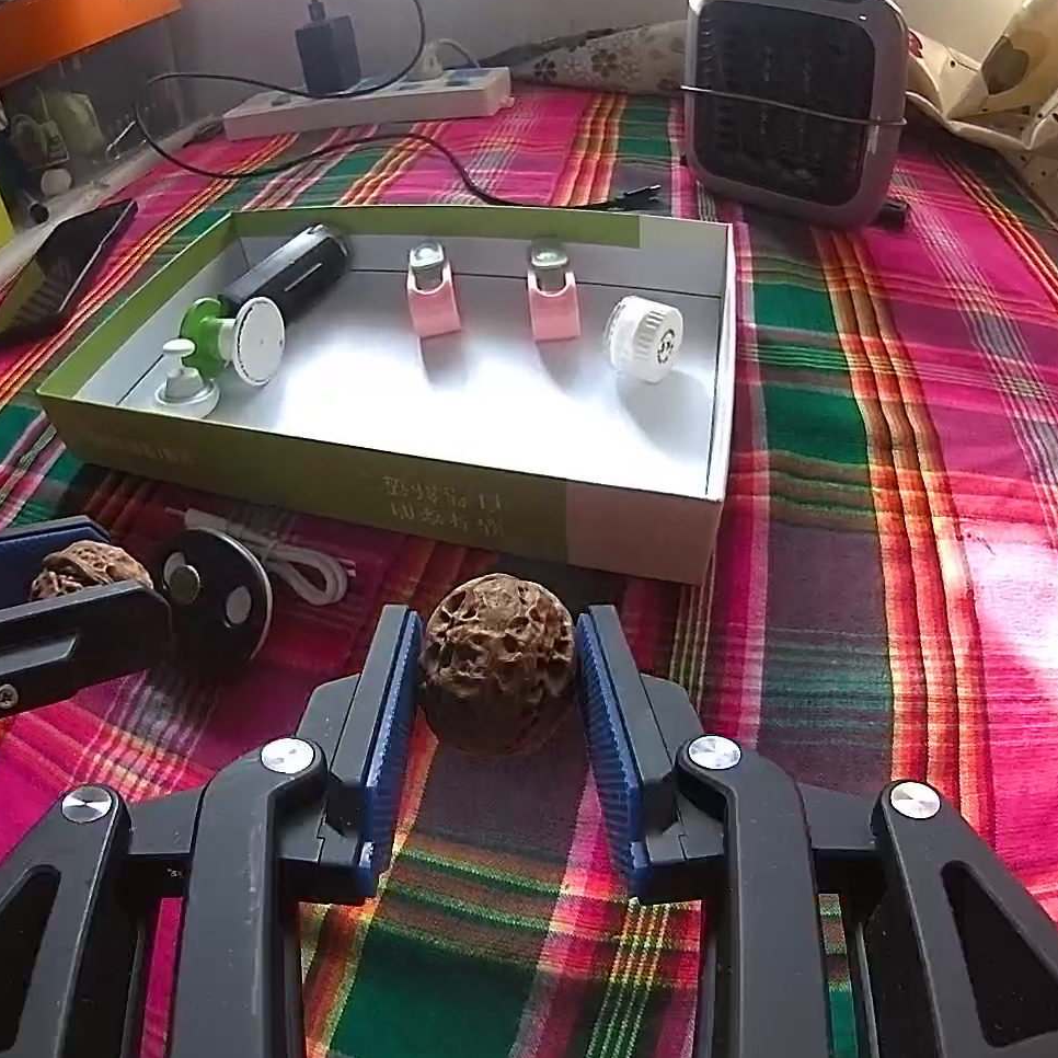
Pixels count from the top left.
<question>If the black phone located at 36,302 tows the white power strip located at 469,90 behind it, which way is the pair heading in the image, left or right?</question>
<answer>left</answer>
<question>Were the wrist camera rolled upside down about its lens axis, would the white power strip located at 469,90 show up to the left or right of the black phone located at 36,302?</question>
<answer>left</answer>
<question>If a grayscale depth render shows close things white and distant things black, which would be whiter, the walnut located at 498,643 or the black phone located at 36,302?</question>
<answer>the walnut</answer>
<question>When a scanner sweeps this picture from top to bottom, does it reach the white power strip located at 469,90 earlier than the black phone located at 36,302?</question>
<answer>yes</answer>
